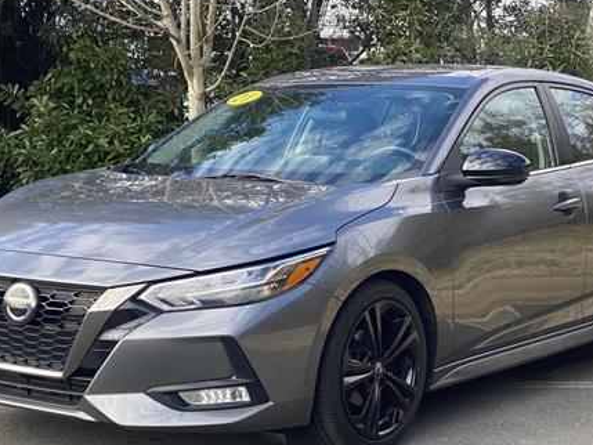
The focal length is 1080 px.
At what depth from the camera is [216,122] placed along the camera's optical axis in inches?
229

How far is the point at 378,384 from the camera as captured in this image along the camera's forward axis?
14.7ft

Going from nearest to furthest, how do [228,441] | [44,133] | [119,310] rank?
[119,310]
[228,441]
[44,133]

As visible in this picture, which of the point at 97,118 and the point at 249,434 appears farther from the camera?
the point at 97,118

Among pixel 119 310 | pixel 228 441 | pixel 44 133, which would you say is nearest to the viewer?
pixel 119 310

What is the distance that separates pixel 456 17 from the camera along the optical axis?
13.2 m

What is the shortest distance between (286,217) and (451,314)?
99 cm

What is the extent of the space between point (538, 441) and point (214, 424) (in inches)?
63.5

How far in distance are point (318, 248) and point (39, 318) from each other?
3.58 feet

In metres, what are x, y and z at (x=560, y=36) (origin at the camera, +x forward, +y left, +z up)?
(12.81, -3.13, 2.20)

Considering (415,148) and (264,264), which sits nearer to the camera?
(264,264)

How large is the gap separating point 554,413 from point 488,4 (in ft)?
31.5

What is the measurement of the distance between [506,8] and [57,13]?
573cm

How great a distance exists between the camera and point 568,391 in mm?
5660

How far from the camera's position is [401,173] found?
4835 millimetres

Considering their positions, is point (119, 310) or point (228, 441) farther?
point (228, 441)

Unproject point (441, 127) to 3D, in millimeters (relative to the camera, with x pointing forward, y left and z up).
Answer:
(5068, -679, 443)

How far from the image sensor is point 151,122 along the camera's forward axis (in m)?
12.2

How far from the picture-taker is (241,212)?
4.36 metres

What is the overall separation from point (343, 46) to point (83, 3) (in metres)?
3.40

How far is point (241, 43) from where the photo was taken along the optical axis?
40.5ft

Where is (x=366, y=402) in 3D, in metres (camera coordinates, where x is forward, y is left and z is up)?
(4.47, -0.29, -0.75)

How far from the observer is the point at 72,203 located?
15.3ft
